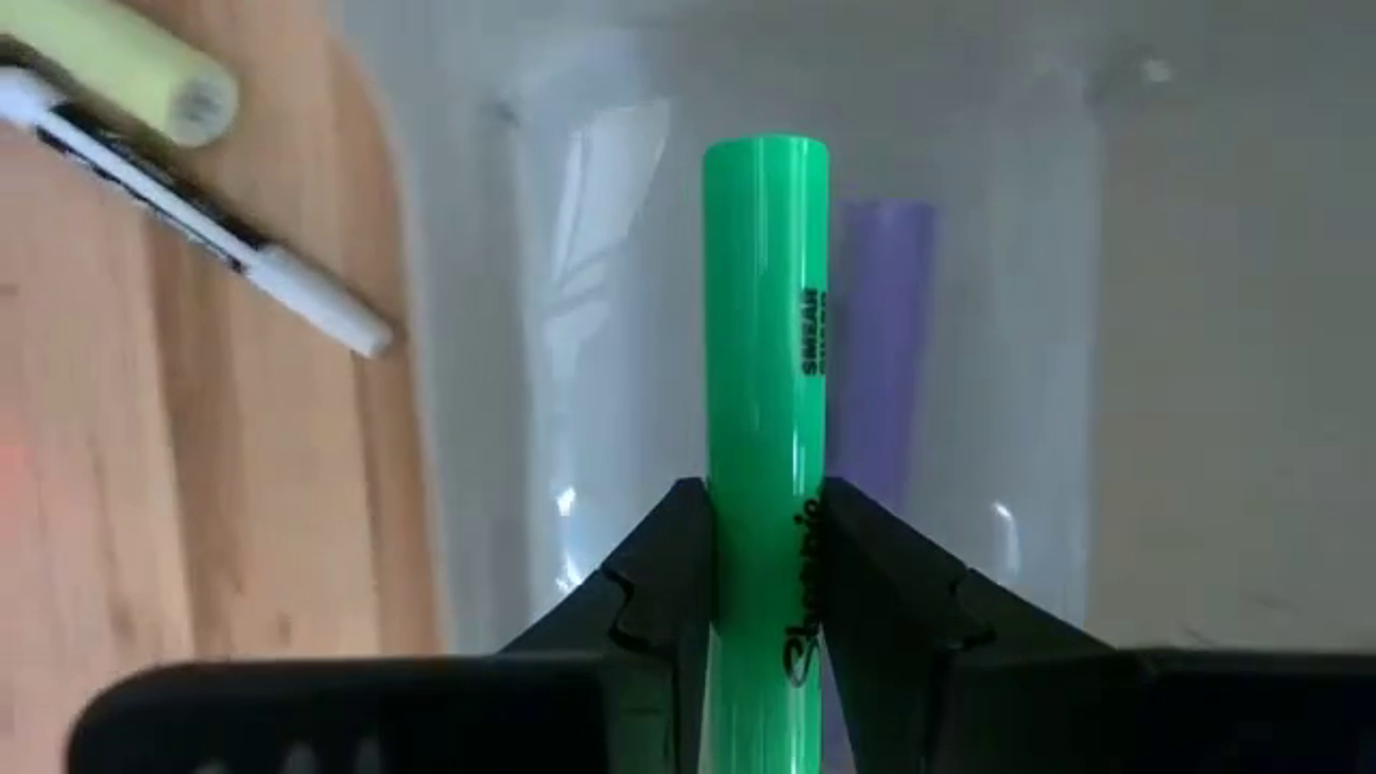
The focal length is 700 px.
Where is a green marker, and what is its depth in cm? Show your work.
Location: (762, 170)
Opposite edges: (708, 454), (822, 454)
Apparent span = 822 − 708 = 114 px
True span ≈ 1.6 cm
Depth = focal length × true span / apparent span = 700 × 1.6 / 114 = 9.8 cm
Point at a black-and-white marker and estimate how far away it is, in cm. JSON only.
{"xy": [39, 110], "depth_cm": 13.9}
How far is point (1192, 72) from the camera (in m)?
0.151
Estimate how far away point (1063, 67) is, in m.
0.143
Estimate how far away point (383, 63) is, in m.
0.150
